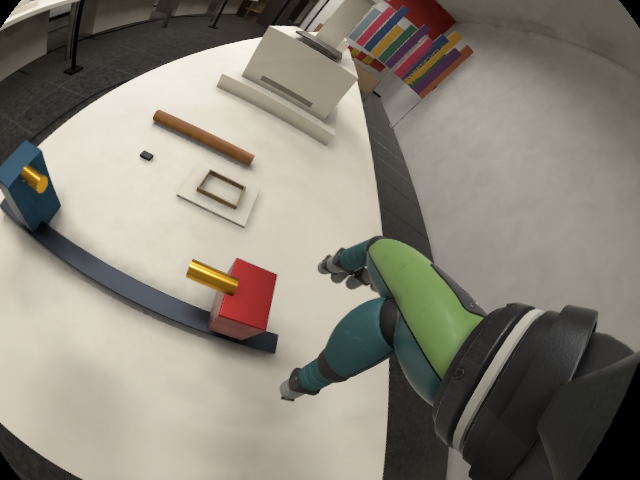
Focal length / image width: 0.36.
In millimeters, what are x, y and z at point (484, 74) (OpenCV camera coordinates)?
(3110, -3129, 2775)

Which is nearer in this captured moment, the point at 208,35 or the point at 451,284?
the point at 451,284

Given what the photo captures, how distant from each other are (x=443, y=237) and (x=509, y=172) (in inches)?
49.00

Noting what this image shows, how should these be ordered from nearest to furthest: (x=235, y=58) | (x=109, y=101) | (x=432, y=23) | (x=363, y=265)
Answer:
(x=363, y=265) < (x=109, y=101) < (x=235, y=58) < (x=432, y=23)

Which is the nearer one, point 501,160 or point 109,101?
point 109,101

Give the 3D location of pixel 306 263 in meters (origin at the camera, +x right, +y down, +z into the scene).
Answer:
(-0.030, 0.052, 0.511)

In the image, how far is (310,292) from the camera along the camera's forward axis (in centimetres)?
47.9

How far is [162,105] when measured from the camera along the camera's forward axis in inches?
18.57

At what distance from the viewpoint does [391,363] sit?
1.520 meters

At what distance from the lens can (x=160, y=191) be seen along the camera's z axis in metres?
0.379

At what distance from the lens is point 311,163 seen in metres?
0.720

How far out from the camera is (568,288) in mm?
1130

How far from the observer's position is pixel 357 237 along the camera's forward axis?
0.665 m

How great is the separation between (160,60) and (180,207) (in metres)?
2.890

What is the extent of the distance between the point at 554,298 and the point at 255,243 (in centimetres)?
237.7

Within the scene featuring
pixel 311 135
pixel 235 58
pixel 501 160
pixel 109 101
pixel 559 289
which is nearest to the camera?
pixel 109 101

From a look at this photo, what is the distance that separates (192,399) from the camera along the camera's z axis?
251 mm

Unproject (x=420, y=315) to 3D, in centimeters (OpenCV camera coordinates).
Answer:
(3.7, 2.8, 7.7)

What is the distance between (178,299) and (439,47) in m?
5.742

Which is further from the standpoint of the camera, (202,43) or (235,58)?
(202,43)

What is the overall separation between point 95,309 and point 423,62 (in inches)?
225.82

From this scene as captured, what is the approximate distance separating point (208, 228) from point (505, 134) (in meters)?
3.602

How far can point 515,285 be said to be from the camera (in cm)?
164.8
